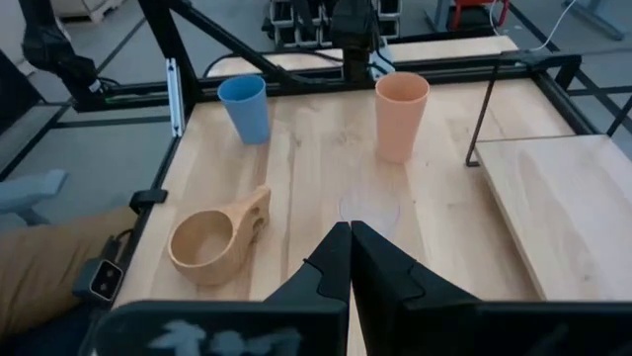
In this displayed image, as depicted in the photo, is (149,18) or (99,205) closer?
(149,18)

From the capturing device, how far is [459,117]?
1.958ft

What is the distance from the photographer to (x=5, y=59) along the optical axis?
2.199 m

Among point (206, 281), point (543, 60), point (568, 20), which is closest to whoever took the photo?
point (206, 281)

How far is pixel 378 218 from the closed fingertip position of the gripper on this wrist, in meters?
0.369

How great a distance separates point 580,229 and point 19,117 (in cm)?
312.3

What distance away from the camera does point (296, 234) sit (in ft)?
1.518

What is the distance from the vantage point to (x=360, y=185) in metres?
0.511

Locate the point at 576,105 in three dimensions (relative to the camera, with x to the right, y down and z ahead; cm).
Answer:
(45.9, -13.1, 56.0)

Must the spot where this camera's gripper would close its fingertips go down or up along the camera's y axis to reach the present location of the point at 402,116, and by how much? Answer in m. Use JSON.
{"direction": "up", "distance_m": 0.108}

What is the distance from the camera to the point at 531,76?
25.58 inches

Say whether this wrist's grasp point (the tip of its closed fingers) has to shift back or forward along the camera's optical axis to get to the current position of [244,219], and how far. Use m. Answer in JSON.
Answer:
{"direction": "forward", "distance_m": 0.306}

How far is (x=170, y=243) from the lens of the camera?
395 millimetres

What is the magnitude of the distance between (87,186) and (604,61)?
10.971ft

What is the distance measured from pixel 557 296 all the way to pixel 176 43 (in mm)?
704

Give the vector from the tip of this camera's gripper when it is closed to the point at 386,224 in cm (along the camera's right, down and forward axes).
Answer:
(8.9, 4.7, 35.0)

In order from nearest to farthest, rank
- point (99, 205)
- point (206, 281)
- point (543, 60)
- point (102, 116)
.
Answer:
point (206, 281) < point (543, 60) < point (99, 205) < point (102, 116)

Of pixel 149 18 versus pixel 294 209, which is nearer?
pixel 294 209

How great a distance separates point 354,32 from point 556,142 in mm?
375

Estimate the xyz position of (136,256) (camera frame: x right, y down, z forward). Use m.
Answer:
(-0.264, 0.113, 0.462)

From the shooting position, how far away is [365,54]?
629mm

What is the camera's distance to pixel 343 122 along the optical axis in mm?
618

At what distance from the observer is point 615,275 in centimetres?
33.8

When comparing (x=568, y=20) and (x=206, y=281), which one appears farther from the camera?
(x=568, y=20)

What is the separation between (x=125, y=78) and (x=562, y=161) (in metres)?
2.911

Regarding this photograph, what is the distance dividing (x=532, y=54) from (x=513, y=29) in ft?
7.625

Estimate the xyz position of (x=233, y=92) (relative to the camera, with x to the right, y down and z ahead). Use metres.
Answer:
(-0.147, -0.153, 0.560)
